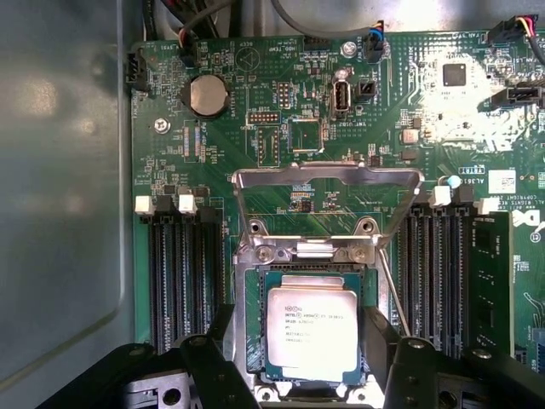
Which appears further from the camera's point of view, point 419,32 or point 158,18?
point 158,18

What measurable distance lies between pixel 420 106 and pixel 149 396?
16.6 centimetres

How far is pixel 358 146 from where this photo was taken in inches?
6.63

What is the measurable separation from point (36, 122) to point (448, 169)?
0.176 metres

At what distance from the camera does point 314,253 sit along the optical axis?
0.534ft

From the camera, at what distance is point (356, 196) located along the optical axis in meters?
0.169

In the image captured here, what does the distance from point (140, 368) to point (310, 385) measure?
10.4 cm

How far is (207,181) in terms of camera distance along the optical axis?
0.172 m

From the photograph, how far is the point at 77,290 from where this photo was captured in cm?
13.2

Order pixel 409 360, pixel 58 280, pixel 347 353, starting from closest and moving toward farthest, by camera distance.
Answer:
pixel 409 360 → pixel 58 280 → pixel 347 353

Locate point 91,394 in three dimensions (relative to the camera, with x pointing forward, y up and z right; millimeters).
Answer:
(74, -42, -41)

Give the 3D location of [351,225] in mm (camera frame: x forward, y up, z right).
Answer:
(169, -9, 40)

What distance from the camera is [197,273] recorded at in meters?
0.170

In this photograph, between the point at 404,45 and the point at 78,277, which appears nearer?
the point at 78,277

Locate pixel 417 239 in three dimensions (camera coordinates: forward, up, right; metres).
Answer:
(0.164, -0.015, 0.072)

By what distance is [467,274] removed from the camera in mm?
162

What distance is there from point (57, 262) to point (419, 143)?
0.167 m

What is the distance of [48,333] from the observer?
4.55 inches

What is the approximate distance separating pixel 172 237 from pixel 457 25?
0.189 meters

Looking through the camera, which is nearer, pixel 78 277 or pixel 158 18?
pixel 78 277

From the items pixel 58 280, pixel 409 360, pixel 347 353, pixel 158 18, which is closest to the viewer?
pixel 409 360

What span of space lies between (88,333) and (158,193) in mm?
72

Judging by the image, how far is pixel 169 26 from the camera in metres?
0.191
